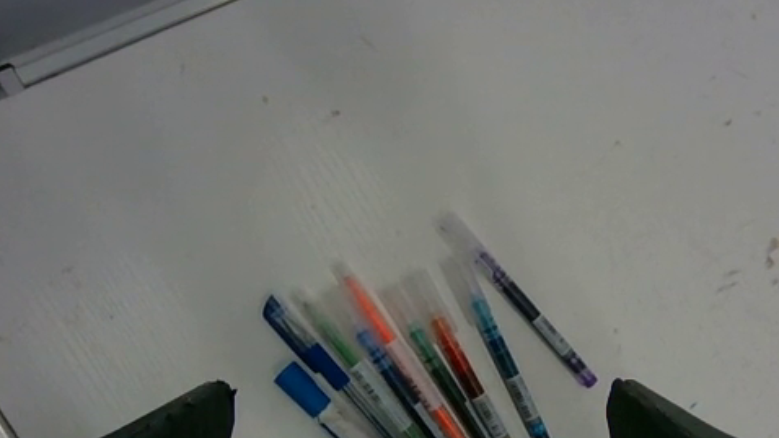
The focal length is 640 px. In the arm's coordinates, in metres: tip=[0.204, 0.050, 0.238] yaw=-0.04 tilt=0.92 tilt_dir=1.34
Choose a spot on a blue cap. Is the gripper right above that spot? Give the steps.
Blue cap: pixel (294, 381)
Spot straight below the gripper: (345, 360)
Offset right in the picture ≈ -0.029 m
Offset up in the picture ≈ -0.012 m
Picture right, in the arm's axes = (cos(yaw), sin(yaw)) = (cos(-0.04), sin(-0.04)) = (0.999, -0.040)
Picture up, in the arm's axes = (-sin(yaw), cos(yaw)) = (0.040, 0.999)
Move = offset right * picture right + offset up * picture up = -0.029 * (0.999, -0.040) + (-0.012) * (0.040, 0.999) = (-0.029, -0.011) m
New position = tip + move = (0.204, 0.050) + (-0.029, -0.011) = (0.175, 0.039) m
Distance to move = sqrt((-0.029)^2 + (-0.011)^2) = 0.031 m
Lined up (within 0.02 m)? 0.031 >= 0.02, so no
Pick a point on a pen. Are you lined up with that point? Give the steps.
Pen: pixel (421, 284)
Spot straight below the gripper: (345, 360)
Offset right in the picture ≈ 0.044 m
Offset up in the picture ≈ 0.045 m
Picture right, in the arm's axes = (cos(yaw), sin(yaw)) = (cos(-0.04), sin(-0.04)) = (0.999, -0.040)
Picture up, in the arm's axes = (-sin(yaw), cos(yaw)) = (0.040, 0.999)
Move = offset right * picture right + offset up * picture up = 0.044 * (0.999, -0.040) + 0.045 * (0.040, 0.999) = (0.046, 0.043) m
New position = tip + move = (0.204, 0.050) + (0.046, 0.043) = (0.250, 0.093) m
Distance to move = sqrt(0.046^2 + 0.043^2) = 0.063 m
Lined up (within 0.02 m)? 0.063 >= 0.02, so no
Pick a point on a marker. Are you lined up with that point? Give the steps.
Marker: pixel (453, 228)
Spot straight below the gripper: (345, 360)
Offset right in the picture ≈ 0.064 m
Offset up in the picture ≈ 0.080 m
Picture right, in the arm's axes = (cos(yaw), sin(yaw)) = (cos(-0.04), sin(-0.04)) = (0.999, -0.040)
Picture up, in the arm's axes = (-sin(yaw), cos(yaw)) = (0.040, 0.999)
Move = offset right * picture right + offset up * picture up = 0.064 * (0.999, -0.040) + 0.080 * (0.040, 0.999) = (0.067, 0.077) m
New position = tip + move = (0.204, 0.050) + (0.067, 0.077) = (0.271, 0.127) m
Distance to move = sqrt(0.067^2 + 0.077^2) = 0.102 m
Lined up (within 0.02 m)? 0.102 >= 0.02, so no
